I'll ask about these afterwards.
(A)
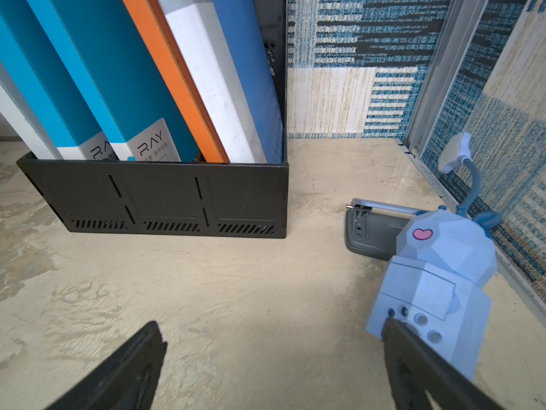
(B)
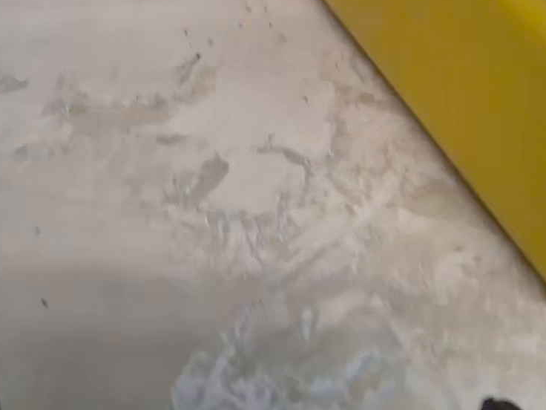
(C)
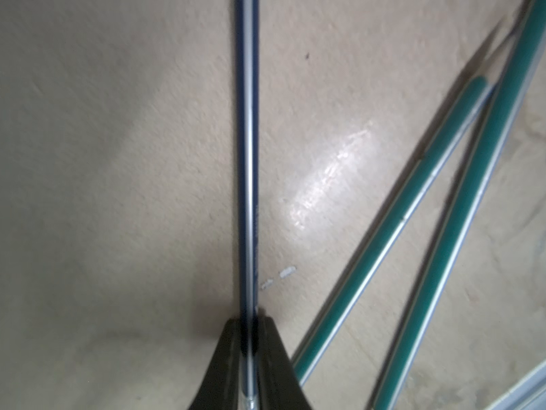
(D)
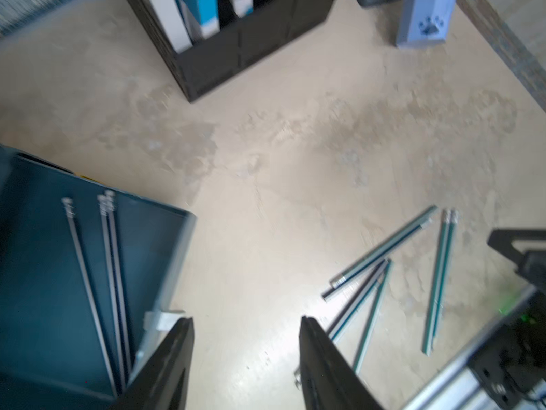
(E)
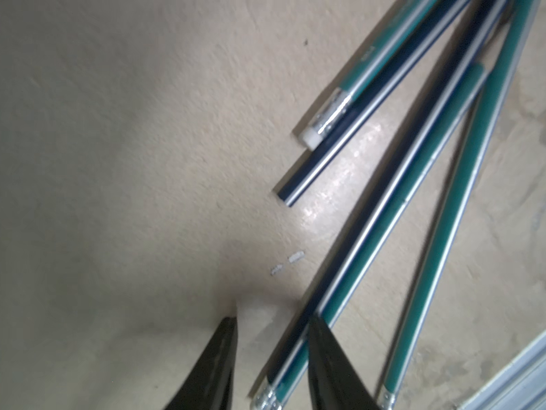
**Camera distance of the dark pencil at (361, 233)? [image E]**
8.9 cm

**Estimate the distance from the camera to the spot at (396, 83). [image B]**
18.2 cm

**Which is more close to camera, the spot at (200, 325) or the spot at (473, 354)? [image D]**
The spot at (200, 325)

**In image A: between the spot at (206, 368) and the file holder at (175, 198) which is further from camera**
The file holder at (175, 198)

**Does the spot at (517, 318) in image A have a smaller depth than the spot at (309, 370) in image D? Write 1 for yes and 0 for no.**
0

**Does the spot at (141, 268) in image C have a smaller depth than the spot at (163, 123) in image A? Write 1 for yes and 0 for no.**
1

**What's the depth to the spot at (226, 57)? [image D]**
27.6 cm

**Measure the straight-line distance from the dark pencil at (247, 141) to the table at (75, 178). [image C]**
5.0 cm

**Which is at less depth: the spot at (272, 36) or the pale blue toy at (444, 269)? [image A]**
The pale blue toy at (444, 269)

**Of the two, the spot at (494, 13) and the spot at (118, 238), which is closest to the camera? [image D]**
The spot at (118, 238)

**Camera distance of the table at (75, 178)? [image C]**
6.0 cm

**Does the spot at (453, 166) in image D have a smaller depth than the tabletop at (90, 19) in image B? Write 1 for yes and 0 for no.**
0

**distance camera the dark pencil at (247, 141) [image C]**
6.7 cm

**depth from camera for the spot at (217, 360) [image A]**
17.5 cm

